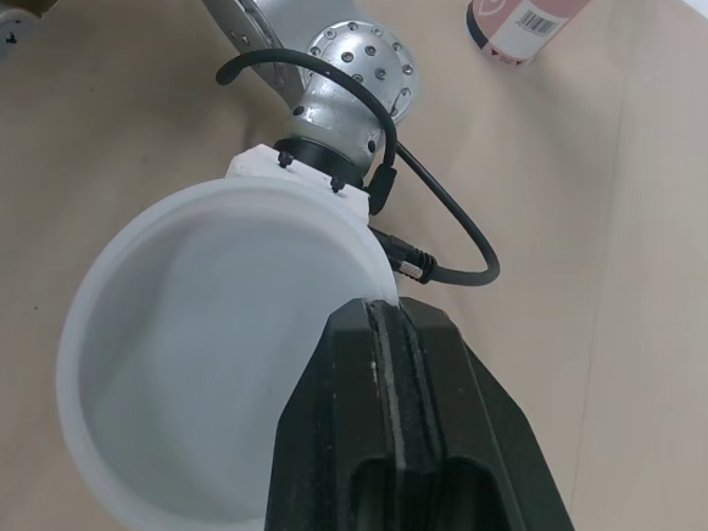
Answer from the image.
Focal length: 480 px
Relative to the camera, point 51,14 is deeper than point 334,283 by 149 mm.
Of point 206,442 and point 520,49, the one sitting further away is point 520,49.
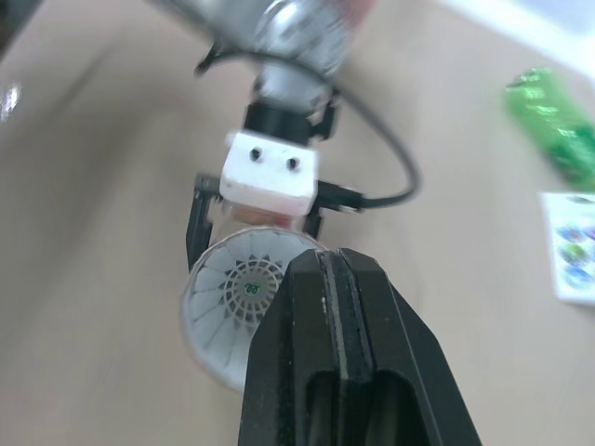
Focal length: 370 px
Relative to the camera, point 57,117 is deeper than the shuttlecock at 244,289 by 142 mm.
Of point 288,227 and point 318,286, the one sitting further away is point 288,227.
